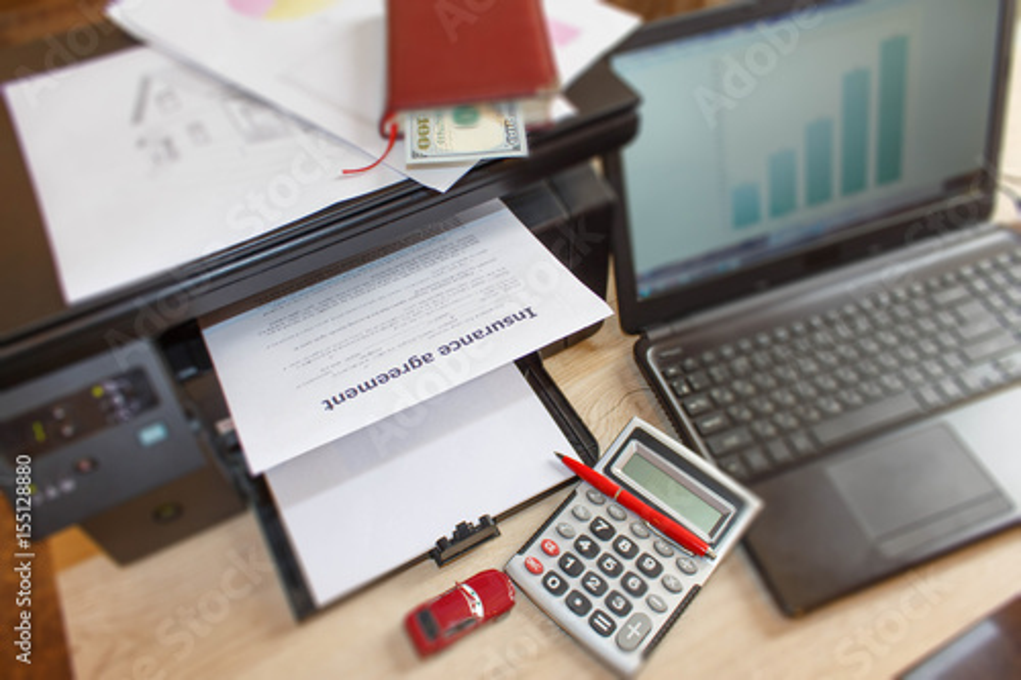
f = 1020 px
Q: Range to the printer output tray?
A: ~62.4 centimeters.
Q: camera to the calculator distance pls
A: ~61.1 centimeters.
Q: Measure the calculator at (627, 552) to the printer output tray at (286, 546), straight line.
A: ~20.7 centimeters.
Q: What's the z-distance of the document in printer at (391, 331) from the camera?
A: ~62.5 centimeters.
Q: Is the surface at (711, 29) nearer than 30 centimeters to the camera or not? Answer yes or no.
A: No.
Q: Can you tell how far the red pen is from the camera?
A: ~61.7 centimeters.
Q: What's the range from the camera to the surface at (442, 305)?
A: ~63.4 centimeters.
